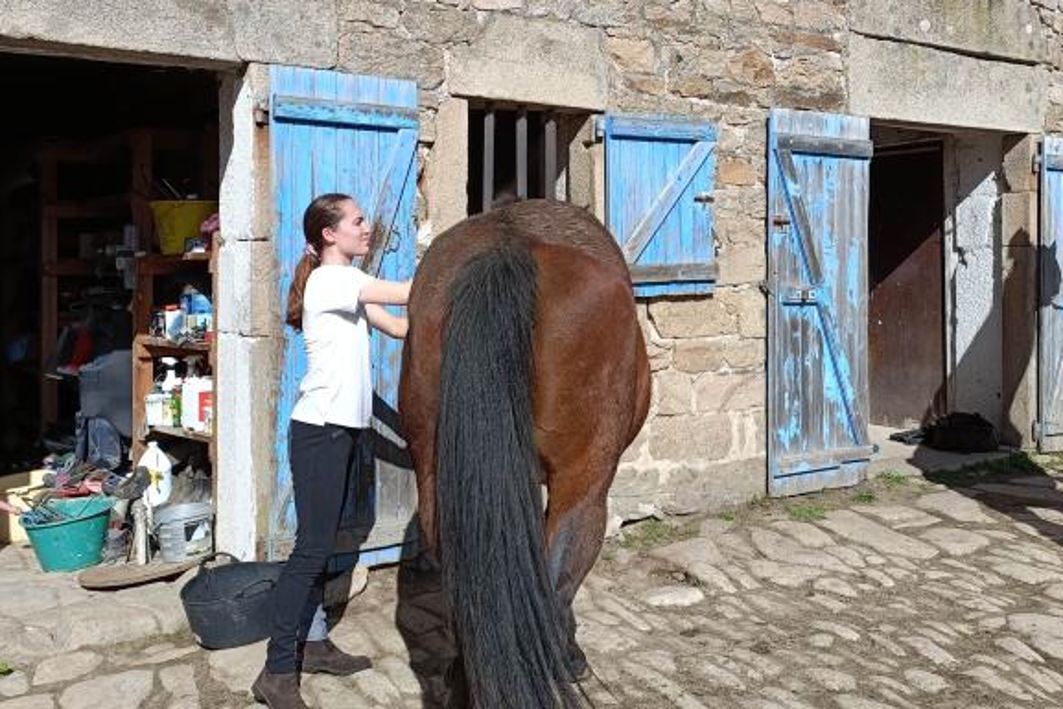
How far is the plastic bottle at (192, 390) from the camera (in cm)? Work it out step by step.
Opposite edges: (193, 357), (188, 430)
Physical size ≈ 34.8 cm
Size in the image = √((193 − 188)² + (430 − 357)²) = 73 px
Focal length ≈ 1060 px
Depth = focal length × physical size / size in the image = 1060 × 34.8 / 73 = 505.3 cm
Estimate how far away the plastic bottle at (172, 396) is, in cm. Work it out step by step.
Opposite edges: (172, 357), (170, 426)
Physical size ≈ 34.2 cm
Size in the image = √((172 − 170)² + (426 − 357)²) = 69 px
Depth = focal length × physical size / size in the image = 1060 × 34.2 / 69 = 525.4 cm
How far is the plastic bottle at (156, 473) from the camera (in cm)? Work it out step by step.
Opposite edges: (150, 441), (162, 505)
Physical size ≈ 30.6 cm
Size in the image = √((162 − 150)² + (505 − 441)²) = 65 px
Depth = focal length × physical size / size in the image = 1060 × 30.6 / 65 = 499.0 cm
